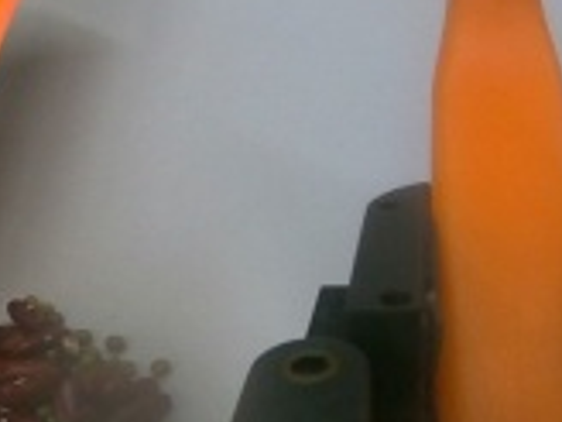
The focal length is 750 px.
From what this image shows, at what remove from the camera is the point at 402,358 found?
0.254ft

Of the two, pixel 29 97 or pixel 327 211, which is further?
pixel 29 97

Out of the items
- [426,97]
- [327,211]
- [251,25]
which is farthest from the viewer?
[251,25]

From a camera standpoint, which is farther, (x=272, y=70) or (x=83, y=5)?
(x=83, y=5)

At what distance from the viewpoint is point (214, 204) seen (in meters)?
0.239

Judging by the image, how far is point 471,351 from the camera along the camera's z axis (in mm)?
85

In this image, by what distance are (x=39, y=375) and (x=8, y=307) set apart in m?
0.029

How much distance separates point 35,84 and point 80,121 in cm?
3.3

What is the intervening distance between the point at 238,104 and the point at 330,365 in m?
0.202

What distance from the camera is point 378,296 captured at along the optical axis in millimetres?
80

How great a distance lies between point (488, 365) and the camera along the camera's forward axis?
8.3 cm

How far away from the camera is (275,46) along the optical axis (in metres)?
0.286

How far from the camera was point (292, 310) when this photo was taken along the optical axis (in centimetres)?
20.6

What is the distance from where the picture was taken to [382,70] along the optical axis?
10.38 inches

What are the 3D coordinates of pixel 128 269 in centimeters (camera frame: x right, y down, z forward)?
(-4.2, 1.7, 22.9)

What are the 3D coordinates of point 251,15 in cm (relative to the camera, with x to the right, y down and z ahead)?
(-1.0, -7.8, 30.3)

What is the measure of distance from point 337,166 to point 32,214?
3.80 inches

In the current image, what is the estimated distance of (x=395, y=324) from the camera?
0.253ft

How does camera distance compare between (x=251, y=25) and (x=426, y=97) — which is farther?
(x=251, y=25)

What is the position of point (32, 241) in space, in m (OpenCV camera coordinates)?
(-0.073, 0.009, 0.245)

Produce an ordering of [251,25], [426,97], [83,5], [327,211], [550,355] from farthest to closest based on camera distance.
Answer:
[83,5] → [251,25] → [426,97] → [327,211] → [550,355]

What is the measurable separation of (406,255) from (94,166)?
19.0cm
